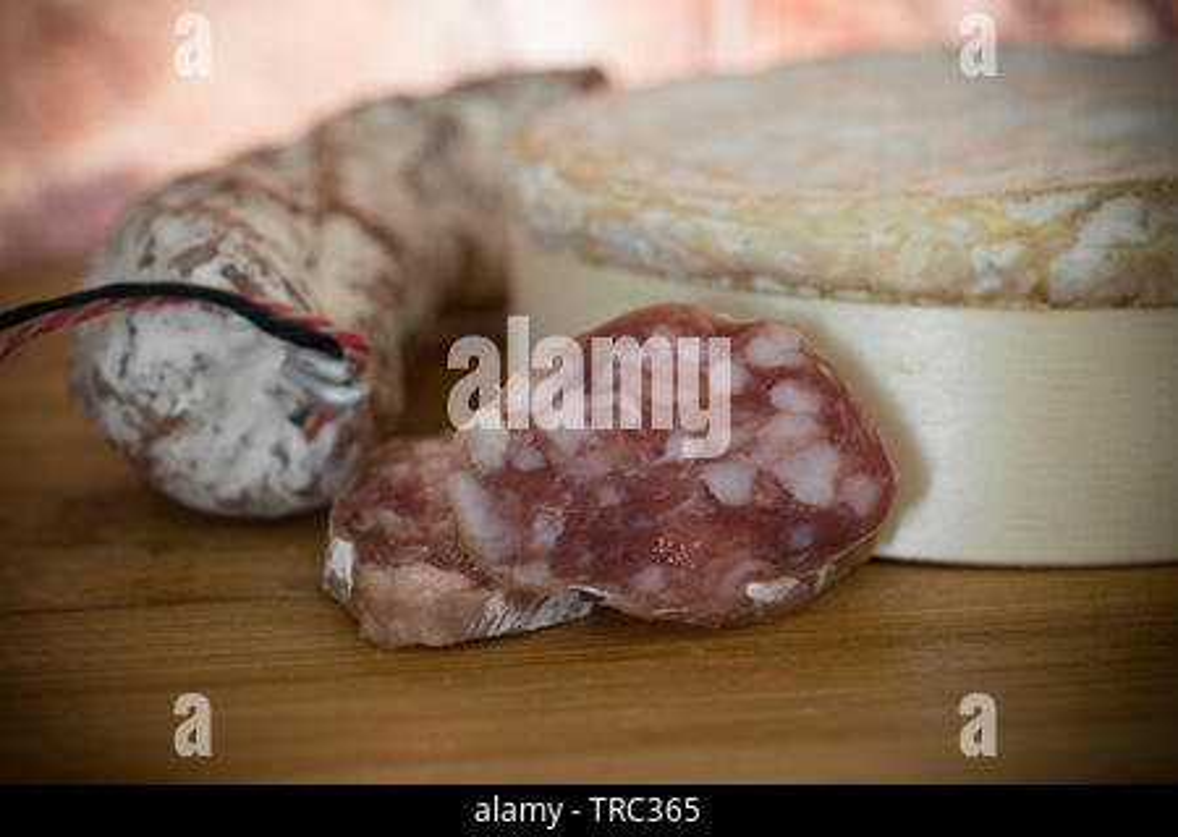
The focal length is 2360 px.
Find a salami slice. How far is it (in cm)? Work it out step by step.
Position in the image: (668, 485)
Endpoints: (454, 495), (888, 464)
Span in the image = sqrt((888 - 454)**2 + (495 - 464)**2) = 435 px
Actual span ~ 5.5 cm
Depth = focal length * actual span / span in the image = 2360 * 5.5 / 435 = 29.8 cm
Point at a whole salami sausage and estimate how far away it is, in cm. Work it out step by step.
Position in the image: (302, 255)
Endpoints: (124, 453), (590, 71)
Span in the image = sqrt((590 - 124)**2 + (453 - 71)**2) = 603 px
Actual span ~ 8.9 cm
Depth = focal length * actual span / span in the image = 2360 * 8.9 / 603 = 34.8 cm
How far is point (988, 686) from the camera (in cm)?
29.0
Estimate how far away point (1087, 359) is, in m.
0.309
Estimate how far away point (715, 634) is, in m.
0.304
